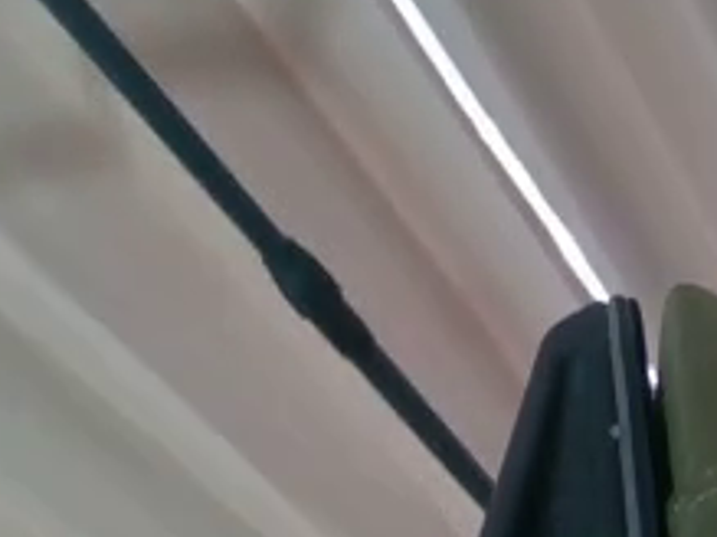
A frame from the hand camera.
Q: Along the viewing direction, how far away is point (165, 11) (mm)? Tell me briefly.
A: It's 846 mm away.
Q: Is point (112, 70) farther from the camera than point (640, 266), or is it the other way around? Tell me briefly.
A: Point (640, 266) is the farther one.
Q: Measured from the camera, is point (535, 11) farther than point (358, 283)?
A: No.
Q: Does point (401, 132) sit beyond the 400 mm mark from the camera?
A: Yes.
